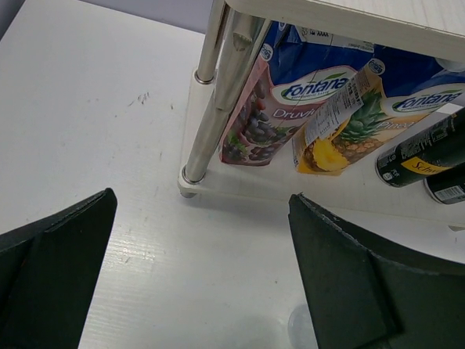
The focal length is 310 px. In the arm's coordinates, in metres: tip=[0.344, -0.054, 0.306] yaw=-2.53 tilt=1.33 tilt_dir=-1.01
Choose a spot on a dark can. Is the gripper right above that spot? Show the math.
Dark can: at (434, 151)
Where the gripper would land: (163, 268)
Error right in the image ≈ 0.302 m
Error up in the image ≈ 0.125 m
Image right, in the arm's axes = (cos(yaw), sin(yaw)) = (cos(-2.53), sin(-2.53)) = (-0.819, -0.574)
Image up, in the arm's axes = (-sin(yaw), cos(yaw)) = (0.574, -0.819)
Move = error right * image right + error up * image up = 0.302 * (-0.819, -0.574) + 0.125 * (0.574, -0.819) = (-0.176, -0.276) m
Goal = tip + move = (0.344, -0.054) + (-0.176, -0.276) = (0.168, -0.330) m
Length of the move = sqrt((-0.176)^2 + (-0.276)^2) = 0.327 m
Lined up (within 0.02 m)? 0.327 >= 0.02, so no
